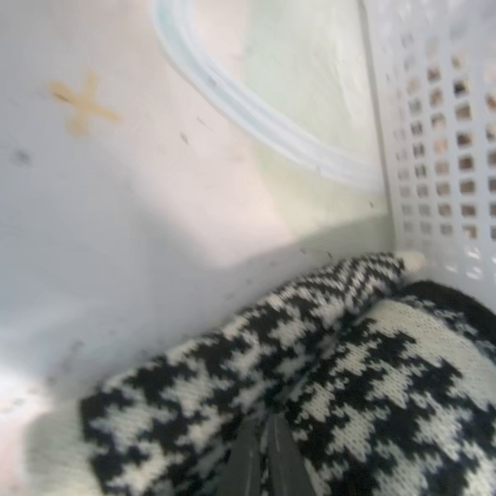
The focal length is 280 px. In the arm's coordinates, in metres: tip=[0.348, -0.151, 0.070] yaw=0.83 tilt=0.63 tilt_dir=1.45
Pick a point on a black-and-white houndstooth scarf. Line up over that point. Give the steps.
Black-and-white houndstooth scarf: pixel (423, 404)
Spot straight below the gripper: (241, 391)
Offset right in the picture ~ 0.043 m
Offset up in the picture ~ 0.006 m, ignoring height (the point only appears below the landing spot because of the viewpoint)
Picture right, in the arm's axes = (cos(yaw), sin(yaw)) = (cos(0.83), sin(0.83)) = (0.675, 0.738)
Picture up, in the arm's axes = (-sin(yaw), cos(yaw)) = (-0.738, 0.675)
Move = offset right * picture right + offset up * picture up = 0.043 * (0.675, 0.738) + 0.006 * (-0.738, 0.675) = (0.025, 0.036) m
Goal = tip + move = (0.348, -0.151) + (0.025, 0.036) = (0.373, -0.115) m
Distance to move = sqrt(0.025**2 + 0.036**2) = 0.044 m
Lined up to begin with (within 0.02 m)? 0.044 >= 0.02, so no
